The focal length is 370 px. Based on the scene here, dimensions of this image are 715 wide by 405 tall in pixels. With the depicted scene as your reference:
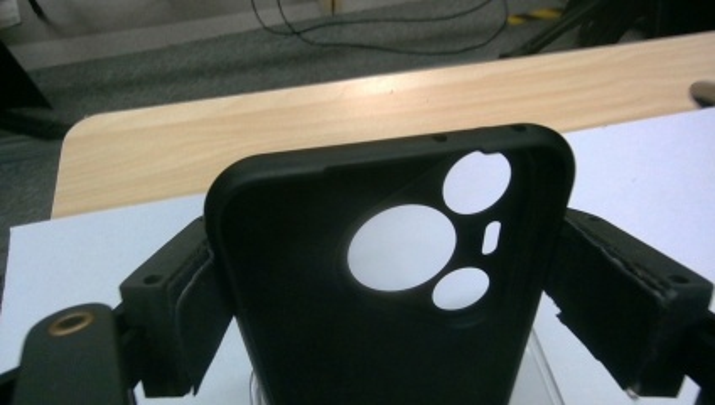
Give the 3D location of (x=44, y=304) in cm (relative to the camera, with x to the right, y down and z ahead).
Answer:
(-16.7, 5.5, 19.4)

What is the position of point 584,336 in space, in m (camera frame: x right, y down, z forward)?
(0.050, 0.030, 0.080)

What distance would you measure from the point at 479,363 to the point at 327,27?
4.762ft

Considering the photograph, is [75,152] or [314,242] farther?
[75,152]

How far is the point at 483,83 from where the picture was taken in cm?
31.9

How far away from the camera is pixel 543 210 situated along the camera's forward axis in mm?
80

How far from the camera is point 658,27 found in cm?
114.8

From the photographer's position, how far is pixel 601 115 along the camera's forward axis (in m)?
0.316

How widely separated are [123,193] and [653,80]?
18.24 inches

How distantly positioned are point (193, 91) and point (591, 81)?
3.784 ft

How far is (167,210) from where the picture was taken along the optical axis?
22.3cm

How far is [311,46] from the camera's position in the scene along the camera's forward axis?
131.4 centimetres

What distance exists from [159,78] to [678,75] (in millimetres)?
1312

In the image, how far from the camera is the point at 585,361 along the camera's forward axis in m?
0.196

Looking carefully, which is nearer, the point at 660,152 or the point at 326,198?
the point at 326,198

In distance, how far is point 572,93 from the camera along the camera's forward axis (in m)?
0.324

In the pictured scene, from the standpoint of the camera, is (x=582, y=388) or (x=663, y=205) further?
(x=663, y=205)
